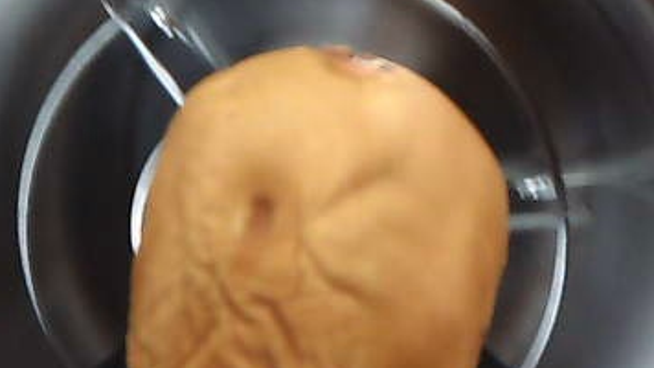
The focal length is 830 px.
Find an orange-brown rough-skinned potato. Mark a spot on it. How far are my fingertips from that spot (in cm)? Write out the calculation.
Where the fingertips would meet: pixel (295, 354), depth ≈ 12.3 cm
Orange-brown rough-skinned potato: pixel (311, 326), depth ≈ 9.0 cm
Forward = object depth − fingertip depth = 9.0 − 12.3 = -3.3 cm
Right of the fingertips ≈ 0.1 cm
Down from the fingertips ≈ -1.1 cm
Distance = √(forward² + right² + down²) = √((-3.3)² + 0.1² + (-1.1)²) = 3.5 cm
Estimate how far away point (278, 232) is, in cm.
9.1
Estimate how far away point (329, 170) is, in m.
0.09
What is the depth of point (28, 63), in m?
0.15
